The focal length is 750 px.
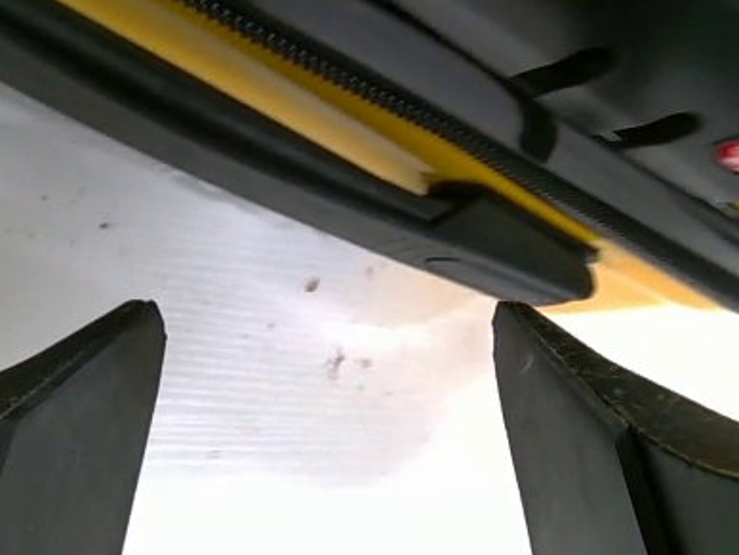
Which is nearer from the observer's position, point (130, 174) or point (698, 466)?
point (698, 466)

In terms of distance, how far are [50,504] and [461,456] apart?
203mm

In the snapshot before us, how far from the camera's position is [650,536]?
7.3 cm

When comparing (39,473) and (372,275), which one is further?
(372,275)

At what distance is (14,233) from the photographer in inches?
7.70

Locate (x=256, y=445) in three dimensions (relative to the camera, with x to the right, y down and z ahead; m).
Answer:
(-0.035, 0.052, 0.232)

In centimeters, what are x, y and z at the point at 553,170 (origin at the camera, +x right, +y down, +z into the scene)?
(3.2, -1.9, 13.0)

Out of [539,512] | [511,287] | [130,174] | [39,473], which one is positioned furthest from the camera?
[130,174]

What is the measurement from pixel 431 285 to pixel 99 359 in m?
0.181

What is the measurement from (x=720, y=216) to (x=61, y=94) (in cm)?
12.0

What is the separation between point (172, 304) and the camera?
0.220 m

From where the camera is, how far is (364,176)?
14.8 centimetres

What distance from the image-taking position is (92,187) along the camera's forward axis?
209 mm

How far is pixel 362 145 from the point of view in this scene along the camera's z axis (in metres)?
0.142

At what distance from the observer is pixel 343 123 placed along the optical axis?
13.4cm

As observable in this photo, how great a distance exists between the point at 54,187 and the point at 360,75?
127 millimetres

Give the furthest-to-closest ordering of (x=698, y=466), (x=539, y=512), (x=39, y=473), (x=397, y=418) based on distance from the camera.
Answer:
(x=397, y=418) > (x=539, y=512) > (x=39, y=473) > (x=698, y=466)

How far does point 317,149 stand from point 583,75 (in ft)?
0.217

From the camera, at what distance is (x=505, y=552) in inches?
11.41

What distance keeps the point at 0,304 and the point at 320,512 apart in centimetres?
11.7

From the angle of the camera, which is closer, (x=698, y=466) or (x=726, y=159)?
(x=698, y=466)

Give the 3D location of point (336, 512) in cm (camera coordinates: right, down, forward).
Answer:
(-1.1, 7.6, 24.7)

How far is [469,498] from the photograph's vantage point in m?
0.282
